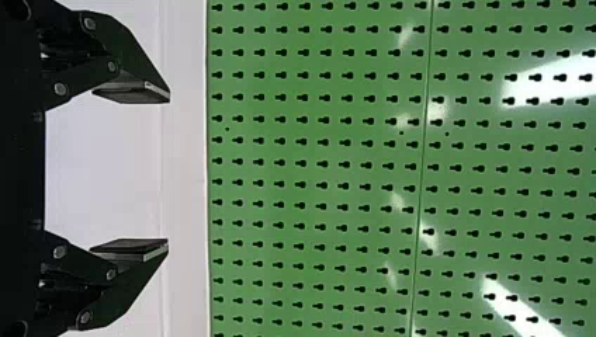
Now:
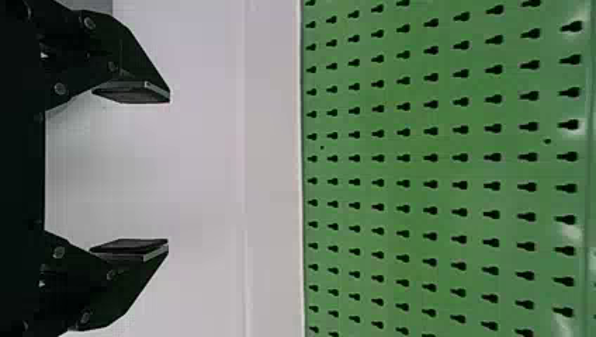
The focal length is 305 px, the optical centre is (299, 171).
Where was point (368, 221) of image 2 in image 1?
[271, 196]
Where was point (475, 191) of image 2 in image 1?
[355, 169]
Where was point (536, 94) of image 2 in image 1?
[396, 97]
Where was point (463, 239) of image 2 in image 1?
[345, 206]
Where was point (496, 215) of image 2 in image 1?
[369, 186]
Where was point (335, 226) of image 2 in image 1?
[240, 202]
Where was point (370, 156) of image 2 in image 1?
[273, 139]
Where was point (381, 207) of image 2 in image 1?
[282, 183]
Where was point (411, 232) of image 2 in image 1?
[307, 203]
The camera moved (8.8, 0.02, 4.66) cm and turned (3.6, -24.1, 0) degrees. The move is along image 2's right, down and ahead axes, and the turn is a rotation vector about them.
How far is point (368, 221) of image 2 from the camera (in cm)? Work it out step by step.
Same point in image 1: (271, 196)
Lens distortion: small
Corrected for the turn = (271, 196) rotated by (-3.6, 24.1, 0) degrees = (403, 218)
Shift in x = 403 - 368 = 35 px
Pixels from centre = 403 - 299 = 104 px
Depth = (focal length * move right - pixels from centre * move ahead) / shift = (305 * 8.8 - 104 * 4.66) / 35 = (2684 - 484.64) / 35 = 2199.36 / 35 = 62.8 cm
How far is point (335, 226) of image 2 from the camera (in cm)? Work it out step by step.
Same point in image 1: (240, 202)
Lens distortion: small
Corrected for the turn = (240, 202) rotated by (-3.6, 24.1, 0) degrees = (370, 222)
Shift in x = 370 - 335 = 35 px
Pixels from centre = 370 - 299 = 71 px
Depth = (focal length * move right - pixels from centre * move ahead) / shift = (305 * 8.8 - 71 * 4.66) / 35 = (2684 - 330.86) / 35 = 2353.14 / 35 = 67.2 cm
